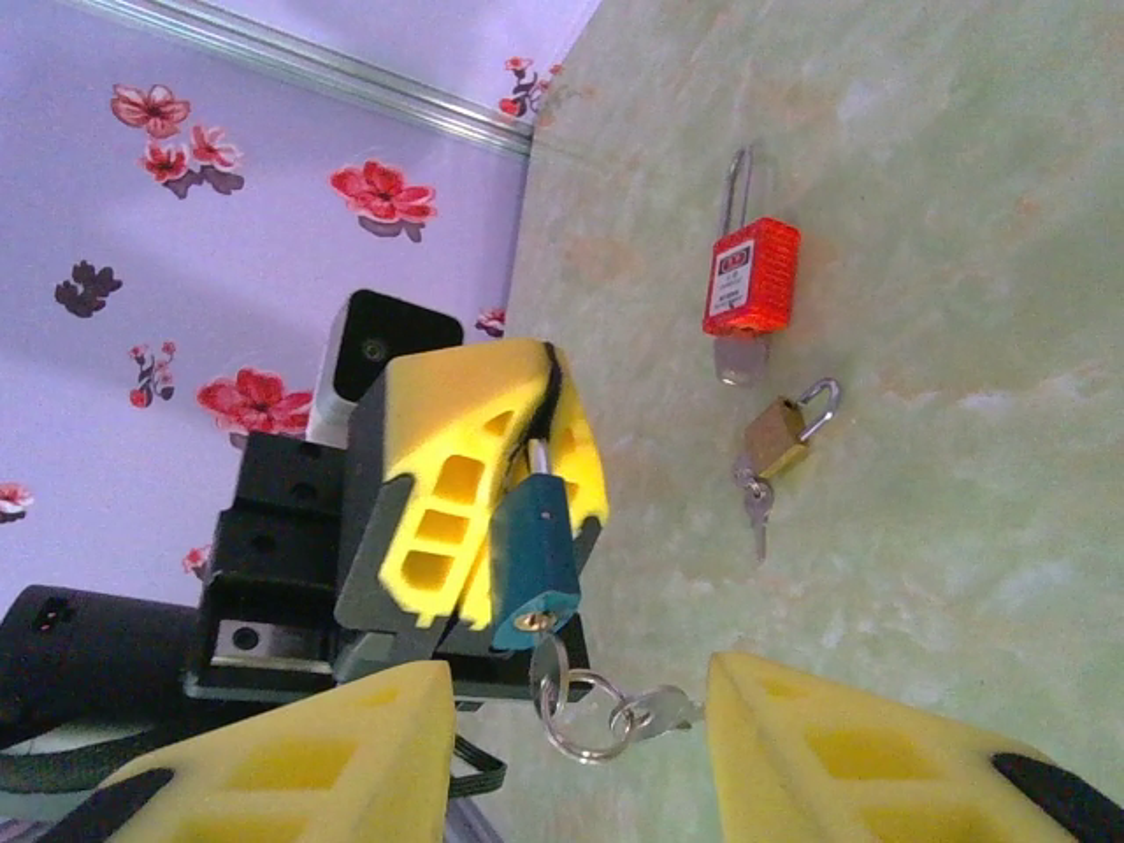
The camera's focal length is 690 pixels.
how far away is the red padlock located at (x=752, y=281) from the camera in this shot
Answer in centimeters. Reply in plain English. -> In this image, the depth of the red padlock located at (x=752, y=281) is roughly 29.2 centimeters.
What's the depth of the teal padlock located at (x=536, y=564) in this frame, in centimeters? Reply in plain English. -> The camera is separated from the teal padlock located at (x=536, y=564) by 12.0 centimeters.
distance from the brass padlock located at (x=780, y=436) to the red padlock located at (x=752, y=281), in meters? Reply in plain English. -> The direct distance between the brass padlock located at (x=780, y=436) and the red padlock located at (x=752, y=281) works out to 0.069 meters.
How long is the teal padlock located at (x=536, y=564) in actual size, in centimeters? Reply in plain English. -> Physically, the teal padlock located at (x=536, y=564) is about 3.7 centimeters in length.
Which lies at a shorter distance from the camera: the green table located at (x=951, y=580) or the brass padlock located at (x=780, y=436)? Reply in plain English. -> For the green table located at (x=951, y=580) versus the brass padlock located at (x=780, y=436), closer to the camera is the green table.
